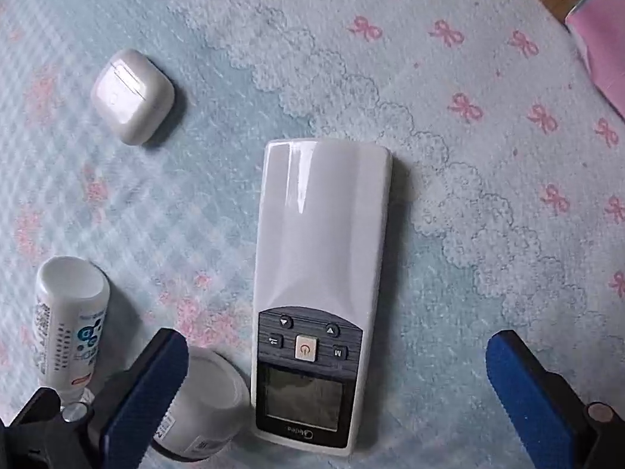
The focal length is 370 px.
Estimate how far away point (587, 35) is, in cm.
12.1
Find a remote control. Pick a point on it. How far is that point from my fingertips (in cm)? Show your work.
Where the fingertips would meet: pixel (337, 332), depth ≈ 12.9 cm
Remote control: pixel (319, 290), depth ≈ 15.9 cm
Ahead = object depth - fingertip depth = 15.9 - 12.9 = 3.0 cm
Right of the fingertips ≈ -0.8 cm
Down from the fingertips ≈ -1.1 cm
Distance = √(ahead² + right² + down²) = √(3.0² + (-0.8)² + (-1.1)²) = 3.3 cm
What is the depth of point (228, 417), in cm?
15.6
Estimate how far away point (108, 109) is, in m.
0.172
